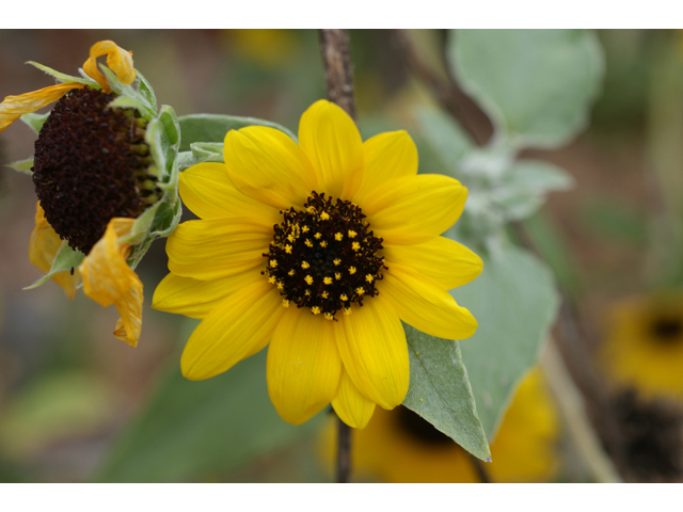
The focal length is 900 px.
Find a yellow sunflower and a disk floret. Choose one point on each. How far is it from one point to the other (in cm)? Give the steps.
Yellow sunflower: at (316, 264), depth ≈ 20.8 cm
Disk floret: at (93, 166), depth ≈ 18.7 cm
Offset across the image ≈ 5.0 cm
Depth offset = 20.8 − 18.7 = 2.1 cm
Total distance = √(offset across the image² + depth offset²) = √(5.0² + 2.1²) = 5.4 cm
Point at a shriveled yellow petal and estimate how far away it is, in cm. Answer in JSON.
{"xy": [115, 280], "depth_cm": 17.7}
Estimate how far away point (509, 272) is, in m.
0.272
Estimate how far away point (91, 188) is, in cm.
18.6
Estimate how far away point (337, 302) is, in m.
0.204
